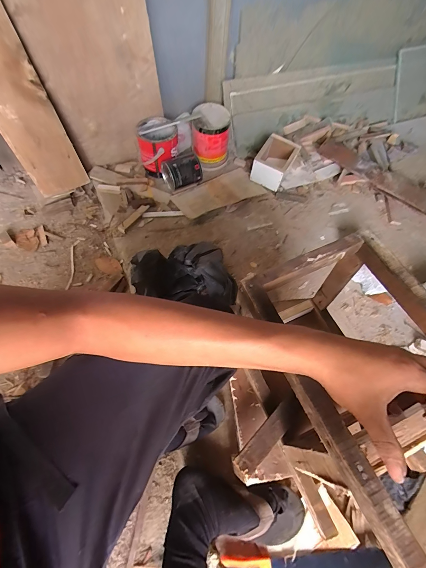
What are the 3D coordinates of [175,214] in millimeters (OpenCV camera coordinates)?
(-138, -255, 996)

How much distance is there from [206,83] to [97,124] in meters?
0.476

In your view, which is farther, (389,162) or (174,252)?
(389,162)

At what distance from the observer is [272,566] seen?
21.65 inches

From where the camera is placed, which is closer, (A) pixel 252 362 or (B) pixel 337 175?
(A) pixel 252 362

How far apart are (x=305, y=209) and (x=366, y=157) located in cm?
40.3

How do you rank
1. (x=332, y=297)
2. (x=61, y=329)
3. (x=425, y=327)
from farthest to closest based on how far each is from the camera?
1. (x=332, y=297)
2. (x=425, y=327)
3. (x=61, y=329)

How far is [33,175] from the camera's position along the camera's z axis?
3.243 feet

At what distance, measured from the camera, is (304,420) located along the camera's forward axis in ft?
1.555

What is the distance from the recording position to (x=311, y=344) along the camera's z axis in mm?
262

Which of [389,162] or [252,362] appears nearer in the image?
[252,362]

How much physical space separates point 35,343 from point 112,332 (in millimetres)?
63

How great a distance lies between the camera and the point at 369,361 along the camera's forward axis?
250 mm

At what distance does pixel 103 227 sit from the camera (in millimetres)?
984

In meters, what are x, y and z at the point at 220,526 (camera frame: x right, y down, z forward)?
(0.013, 0.458, 0.511)

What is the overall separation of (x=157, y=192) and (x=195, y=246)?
0.361 metres

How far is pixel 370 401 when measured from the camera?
9.74 inches

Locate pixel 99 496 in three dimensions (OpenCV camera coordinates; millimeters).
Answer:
(-136, 252, 322)

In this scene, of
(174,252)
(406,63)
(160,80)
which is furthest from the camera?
(406,63)

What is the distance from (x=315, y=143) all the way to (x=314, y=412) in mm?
1262

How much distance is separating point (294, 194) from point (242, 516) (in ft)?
3.354

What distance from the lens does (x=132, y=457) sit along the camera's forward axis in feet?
1.093

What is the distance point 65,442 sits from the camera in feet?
1.156
